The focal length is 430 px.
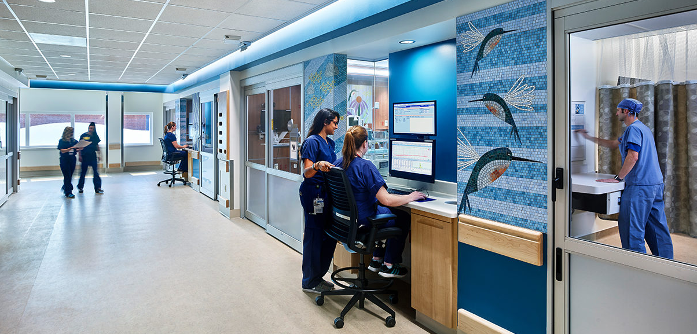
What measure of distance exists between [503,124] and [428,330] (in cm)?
149

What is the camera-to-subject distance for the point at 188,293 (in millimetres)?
3551

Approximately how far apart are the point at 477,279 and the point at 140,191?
787 cm

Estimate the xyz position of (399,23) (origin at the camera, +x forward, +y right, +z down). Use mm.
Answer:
(3233, 382, -1071)

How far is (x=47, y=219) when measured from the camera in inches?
245

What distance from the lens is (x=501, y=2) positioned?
7.99 feet

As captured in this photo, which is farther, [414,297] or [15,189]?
[15,189]

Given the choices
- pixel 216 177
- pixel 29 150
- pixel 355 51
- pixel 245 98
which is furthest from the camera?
pixel 29 150

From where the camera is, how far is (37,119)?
1120 cm

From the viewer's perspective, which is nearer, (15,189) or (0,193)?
(0,193)

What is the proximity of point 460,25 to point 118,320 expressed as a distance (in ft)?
10.0

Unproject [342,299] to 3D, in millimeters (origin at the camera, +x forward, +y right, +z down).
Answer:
(3480, -49, 1065)

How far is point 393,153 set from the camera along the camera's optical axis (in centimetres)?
370

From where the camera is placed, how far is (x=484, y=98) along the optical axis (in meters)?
2.58

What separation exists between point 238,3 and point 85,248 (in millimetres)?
3235

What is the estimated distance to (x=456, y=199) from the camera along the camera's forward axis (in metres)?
3.26

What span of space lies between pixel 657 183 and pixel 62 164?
30.3 ft

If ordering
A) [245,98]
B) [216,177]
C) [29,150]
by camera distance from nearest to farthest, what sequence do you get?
1. [245,98]
2. [216,177]
3. [29,150]

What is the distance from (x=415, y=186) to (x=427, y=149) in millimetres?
493

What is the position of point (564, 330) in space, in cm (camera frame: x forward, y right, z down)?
(226, 113, 85)

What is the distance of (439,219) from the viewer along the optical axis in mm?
2861

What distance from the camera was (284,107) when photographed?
5053mm

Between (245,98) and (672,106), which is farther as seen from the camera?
(245,98)
